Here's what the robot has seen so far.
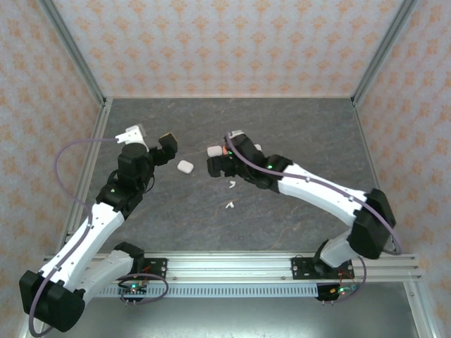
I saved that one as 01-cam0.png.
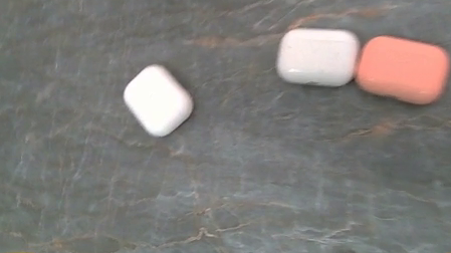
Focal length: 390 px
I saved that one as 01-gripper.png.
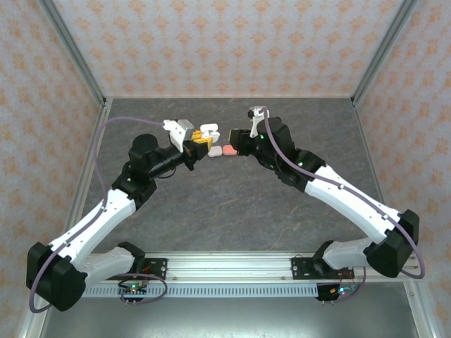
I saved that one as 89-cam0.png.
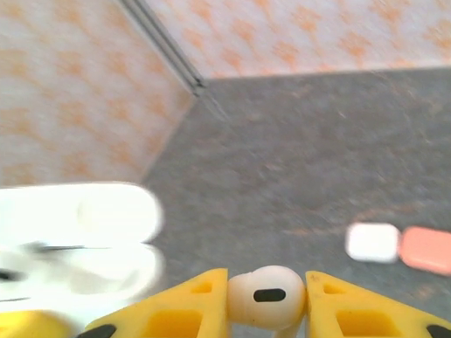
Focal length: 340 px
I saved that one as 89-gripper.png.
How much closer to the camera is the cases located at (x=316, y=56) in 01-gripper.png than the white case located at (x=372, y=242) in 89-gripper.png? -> 9.3 cm
